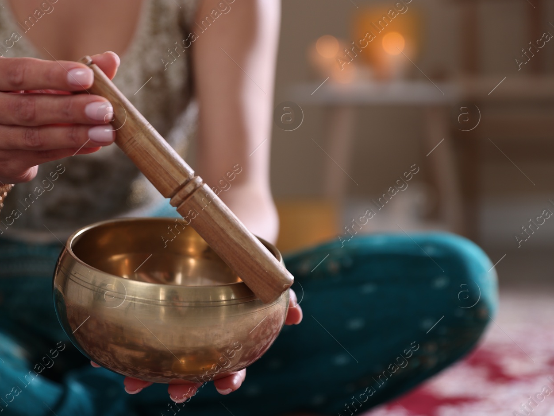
Prompt: Estimate, in the real 3D scene, the distance from the wooden mallet at [191, 194] to the brass singing bowl at [159, 303]. Give it in centimeters. Just the number.
Response: 6.0

Prompt: Is the brass singing bowl at [159, 303] bigger than the wooden mallet at [191, 194], or the other way around?
Response: wooden mallet

